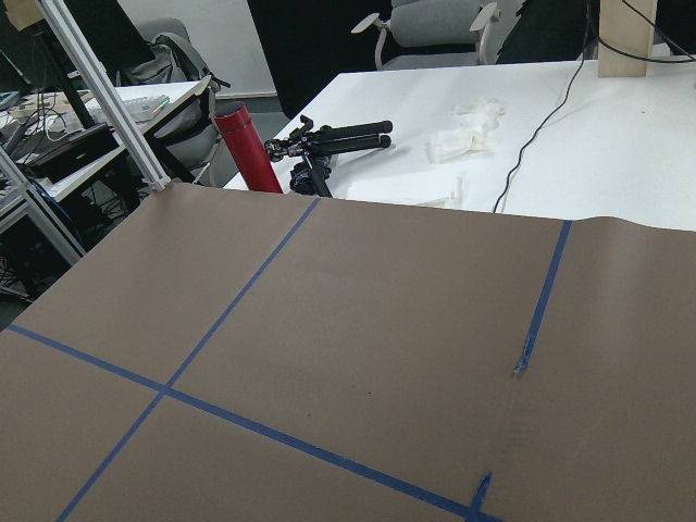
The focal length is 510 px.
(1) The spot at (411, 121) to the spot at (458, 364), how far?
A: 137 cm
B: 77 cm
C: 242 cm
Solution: B
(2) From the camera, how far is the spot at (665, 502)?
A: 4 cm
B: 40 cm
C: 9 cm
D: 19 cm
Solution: B
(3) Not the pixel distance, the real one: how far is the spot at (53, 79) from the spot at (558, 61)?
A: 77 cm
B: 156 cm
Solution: B
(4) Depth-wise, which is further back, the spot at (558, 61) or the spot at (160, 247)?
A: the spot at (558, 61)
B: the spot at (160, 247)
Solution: A
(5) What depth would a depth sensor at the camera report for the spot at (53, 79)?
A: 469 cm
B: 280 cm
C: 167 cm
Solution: C
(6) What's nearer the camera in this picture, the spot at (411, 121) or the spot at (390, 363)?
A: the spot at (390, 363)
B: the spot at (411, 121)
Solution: A
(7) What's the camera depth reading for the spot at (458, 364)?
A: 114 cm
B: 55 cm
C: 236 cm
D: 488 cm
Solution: B
